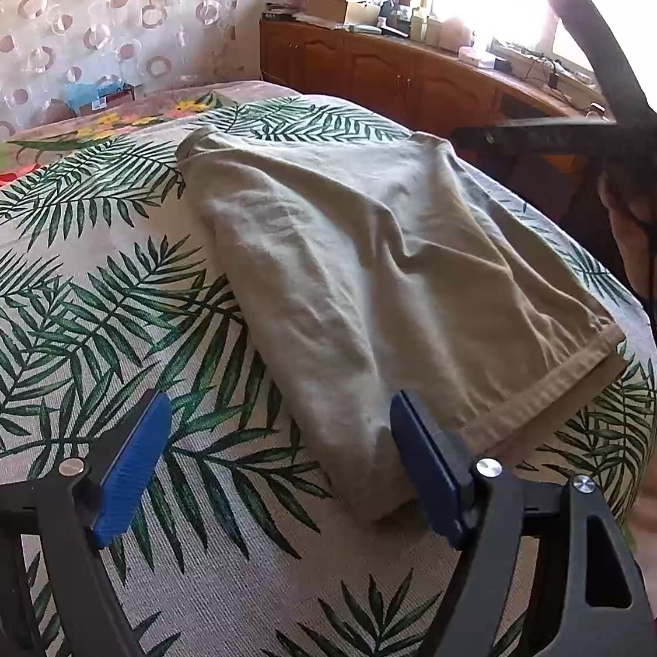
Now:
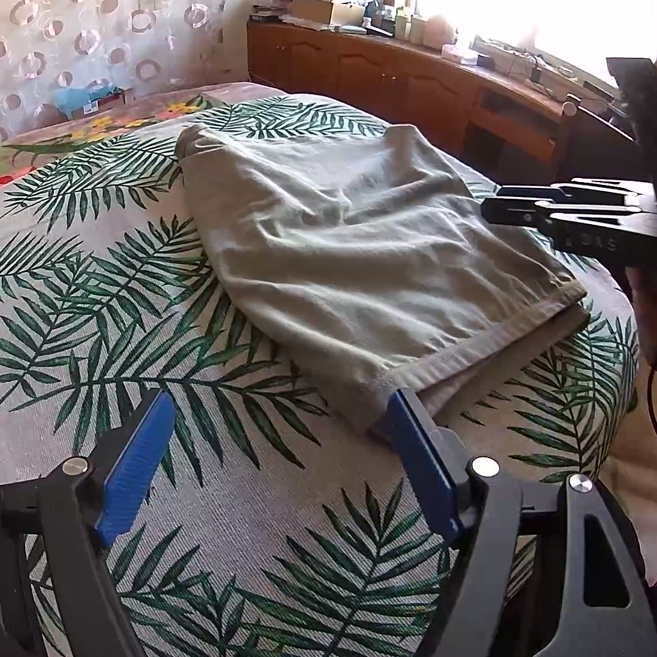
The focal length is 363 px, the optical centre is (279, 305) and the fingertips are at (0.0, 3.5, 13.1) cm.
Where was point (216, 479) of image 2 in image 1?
[198, 566]
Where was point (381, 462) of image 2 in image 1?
[389, 551]
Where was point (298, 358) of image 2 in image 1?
[304, 419]
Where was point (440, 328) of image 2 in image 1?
[474, 389]
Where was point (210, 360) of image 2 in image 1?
[196, 424]
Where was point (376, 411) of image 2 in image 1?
[388, 491]
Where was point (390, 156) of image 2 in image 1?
[420, 166]
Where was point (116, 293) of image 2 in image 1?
[93, 332]
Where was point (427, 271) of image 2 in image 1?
[463, 310]
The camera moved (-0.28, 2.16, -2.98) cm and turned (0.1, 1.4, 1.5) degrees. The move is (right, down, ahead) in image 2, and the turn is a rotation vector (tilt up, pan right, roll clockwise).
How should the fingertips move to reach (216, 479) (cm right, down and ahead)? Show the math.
Same point in image 1: (198, 566)
Lens distortion: too large to triangulate
Depth ≈ 12.3 cm
Right of the camera ≈ -2.4 cm
Down from the camera ≈ 6.5 cm
From the fingertips = (right, down, depth) − fingertips = (-2.4, 6.5, 12.3) − (0.0, 3.5, 13.1) = (-2.4, 3.0, -0.8) cm
Is that point where the fingertips would close? no
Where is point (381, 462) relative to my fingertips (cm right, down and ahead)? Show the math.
Same point in image 1: (389, 551)
Lens distortion: too large to triangulate
Depth ≈ 12.8 cm
Right of the camera ≈ 4.0 cm
Down from the camera ≈ 6.2 cm
From the fingertips = (right, down, depth) − fingertips = (4.0, 6.2, 12.8) − (0.0, 3.5, 13.1) = (4.0, 2.7, -0.3) cm
Is that point where the fingertips would close? no
